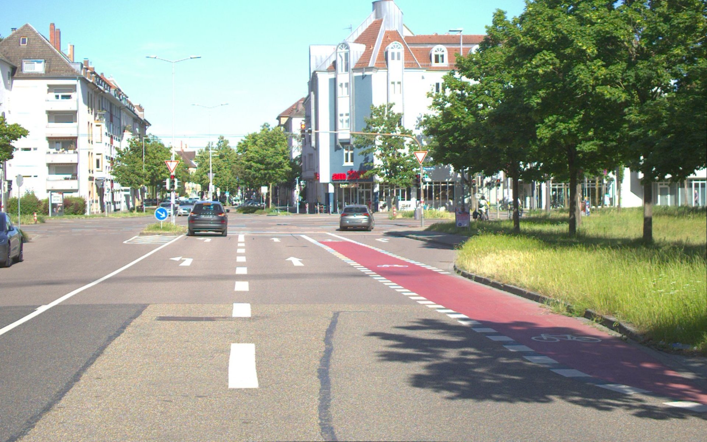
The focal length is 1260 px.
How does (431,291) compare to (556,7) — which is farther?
(556,7)

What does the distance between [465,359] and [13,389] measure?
4461 millimetres

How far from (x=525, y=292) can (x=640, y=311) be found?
6562mm

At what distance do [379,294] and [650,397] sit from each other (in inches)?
468

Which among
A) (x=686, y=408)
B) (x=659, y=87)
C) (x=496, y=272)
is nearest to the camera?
(x=686, y=408)

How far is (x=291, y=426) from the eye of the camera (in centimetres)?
877

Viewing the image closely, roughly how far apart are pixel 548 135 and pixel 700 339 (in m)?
30.1

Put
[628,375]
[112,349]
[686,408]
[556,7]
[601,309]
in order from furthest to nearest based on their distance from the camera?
[556,7] → [601,309] → [112,349] → [628,375] → [686,408]

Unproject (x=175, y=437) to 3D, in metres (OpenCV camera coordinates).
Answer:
(-1.15, 1.43, 8.24)

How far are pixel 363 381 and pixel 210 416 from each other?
218 cm

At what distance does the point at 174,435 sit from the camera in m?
8.32

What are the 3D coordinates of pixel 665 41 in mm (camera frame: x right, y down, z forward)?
(8644, -4765, 34640)

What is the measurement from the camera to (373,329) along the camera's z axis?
15.5 metres

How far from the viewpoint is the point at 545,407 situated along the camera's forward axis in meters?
9.62

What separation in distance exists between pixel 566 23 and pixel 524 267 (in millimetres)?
14238

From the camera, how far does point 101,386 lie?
1059 cm

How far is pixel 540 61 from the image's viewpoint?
121ft

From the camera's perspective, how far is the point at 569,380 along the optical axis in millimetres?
11170

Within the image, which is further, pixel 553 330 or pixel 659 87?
pixel 659 87

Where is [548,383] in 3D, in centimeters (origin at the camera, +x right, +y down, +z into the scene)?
(172, 145, 1099)

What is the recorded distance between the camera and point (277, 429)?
8592 mm

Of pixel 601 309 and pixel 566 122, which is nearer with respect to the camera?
pixel 601 309

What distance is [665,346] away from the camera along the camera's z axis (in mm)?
13757
